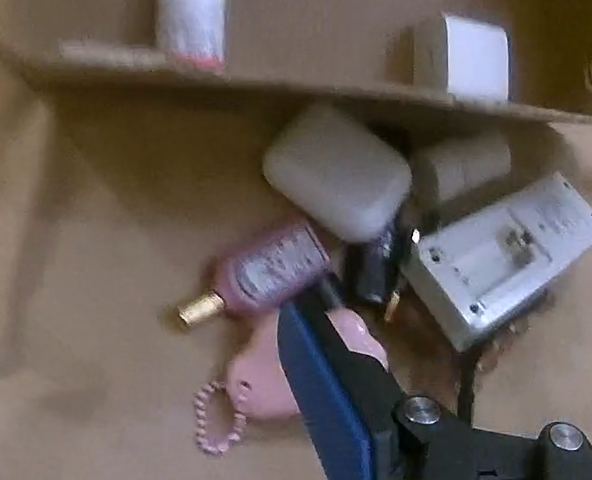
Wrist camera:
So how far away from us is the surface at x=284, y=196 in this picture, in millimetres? Approx. 212 millimetres.
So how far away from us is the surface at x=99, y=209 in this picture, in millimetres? Approx. 182 millimetres.
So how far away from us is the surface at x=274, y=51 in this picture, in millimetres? Approx. 219 millimetres.
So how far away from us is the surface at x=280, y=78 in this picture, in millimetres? Approx. 129 millimetres.
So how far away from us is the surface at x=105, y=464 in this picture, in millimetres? Approx. 167 millimetres.
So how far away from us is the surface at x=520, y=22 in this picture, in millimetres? Approx. 274 millimetres.
